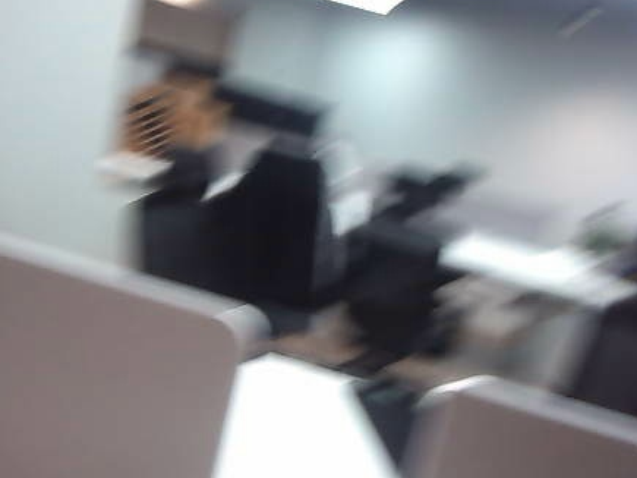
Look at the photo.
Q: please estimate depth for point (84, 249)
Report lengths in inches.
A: Around 100.7 in.
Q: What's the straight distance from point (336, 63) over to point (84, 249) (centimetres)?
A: Just about 257.0 cm.
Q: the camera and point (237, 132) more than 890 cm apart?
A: no
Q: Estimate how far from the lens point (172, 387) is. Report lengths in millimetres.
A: 725 mm from the camera.
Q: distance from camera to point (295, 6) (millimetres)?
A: Looks like 4441 mm.
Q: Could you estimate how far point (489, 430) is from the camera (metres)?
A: It's 0.706 m away.
